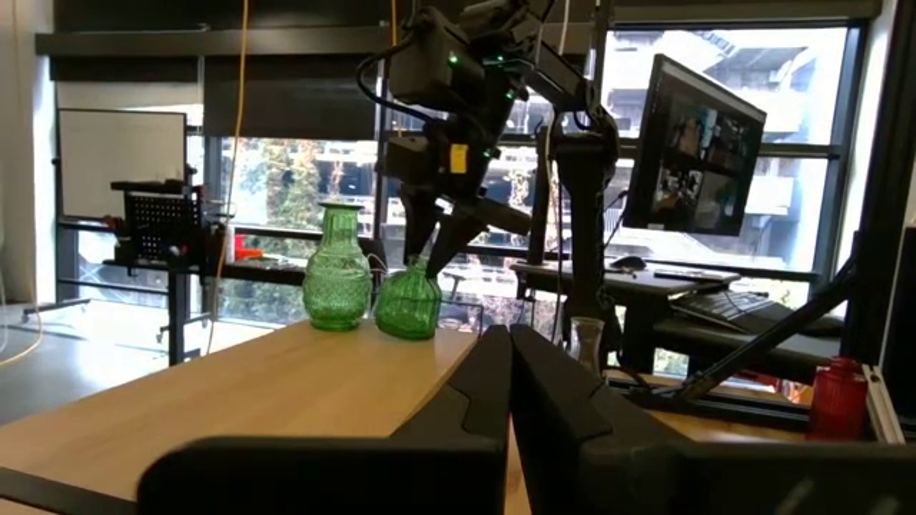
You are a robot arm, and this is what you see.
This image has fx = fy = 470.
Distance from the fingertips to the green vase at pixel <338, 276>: 15.6 inches.
